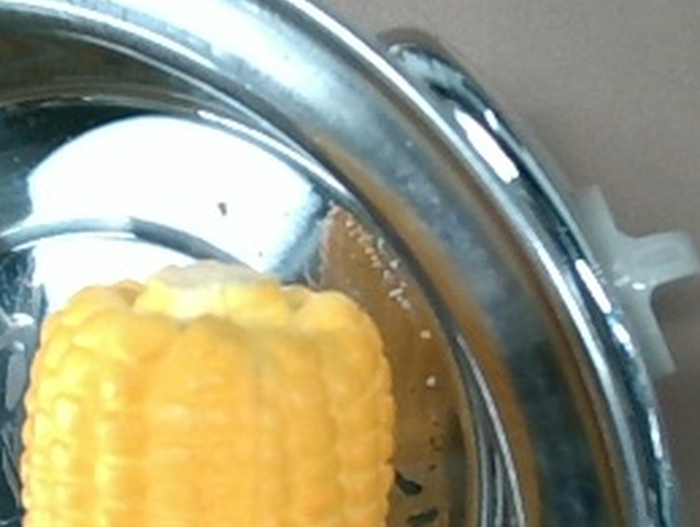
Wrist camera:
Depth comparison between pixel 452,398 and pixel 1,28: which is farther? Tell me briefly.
Pixel 452,398 is the more distant one.
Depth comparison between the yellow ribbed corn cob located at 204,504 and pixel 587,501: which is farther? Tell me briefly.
Pixel 587,501 is the more distant one.
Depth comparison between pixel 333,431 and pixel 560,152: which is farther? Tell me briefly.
Pixel 560,152 is the more distant one.
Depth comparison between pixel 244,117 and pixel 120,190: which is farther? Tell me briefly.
Pixel 120,190 is the more distant one.
